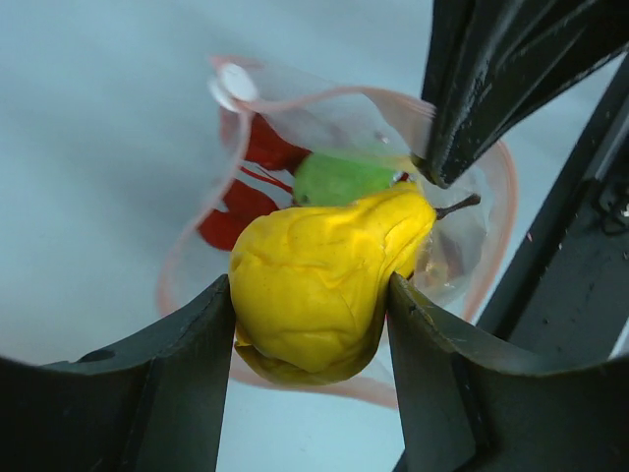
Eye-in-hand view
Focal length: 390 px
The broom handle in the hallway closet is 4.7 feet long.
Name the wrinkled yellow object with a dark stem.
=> A toy pear
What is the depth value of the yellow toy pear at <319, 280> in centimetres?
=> 12.6 centimeters.
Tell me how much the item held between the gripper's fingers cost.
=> I can't tell its price from the photo.
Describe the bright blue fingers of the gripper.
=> The gripper's fingers are black, not bright blue.
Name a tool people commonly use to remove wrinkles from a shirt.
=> A clothes iron
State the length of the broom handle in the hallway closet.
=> 4.7 feet
